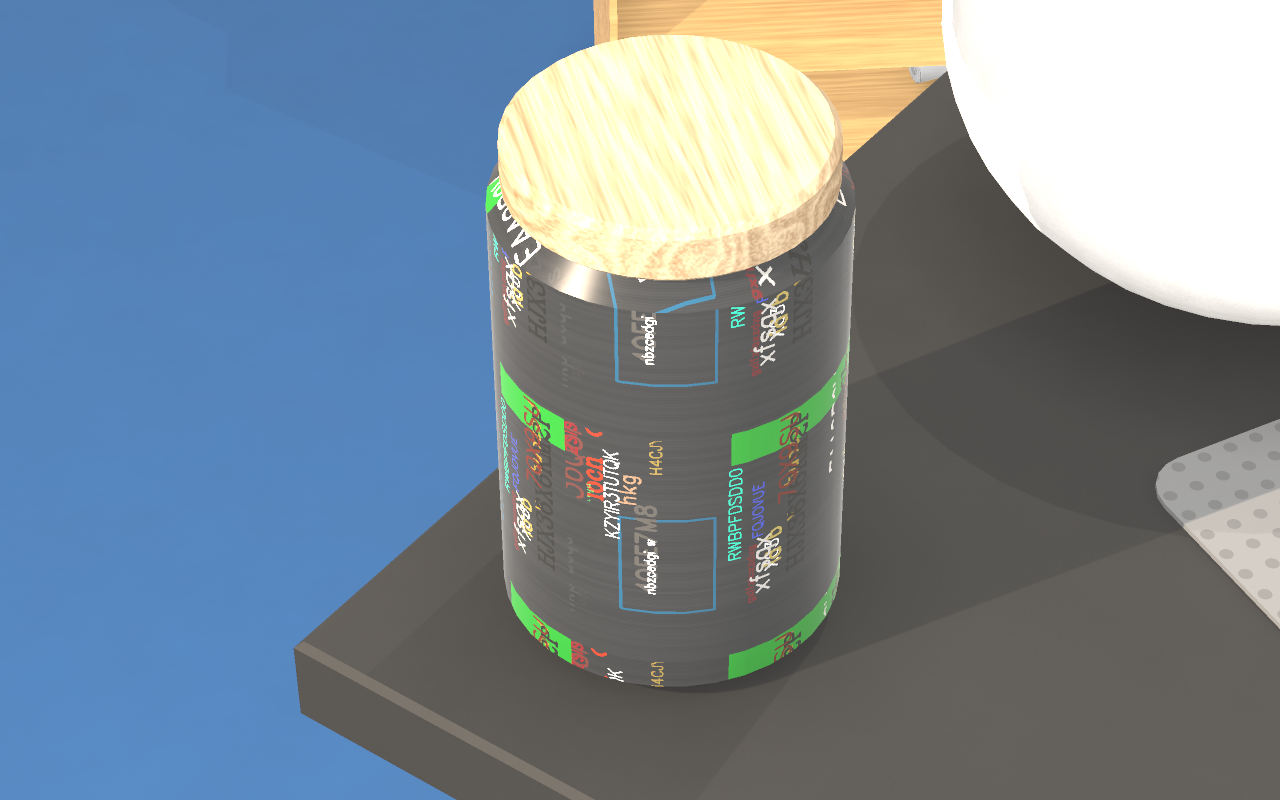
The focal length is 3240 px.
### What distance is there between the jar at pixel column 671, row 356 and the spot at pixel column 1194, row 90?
319 mm

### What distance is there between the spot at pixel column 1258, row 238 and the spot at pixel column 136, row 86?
1688 mm

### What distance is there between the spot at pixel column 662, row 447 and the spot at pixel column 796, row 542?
56 mm

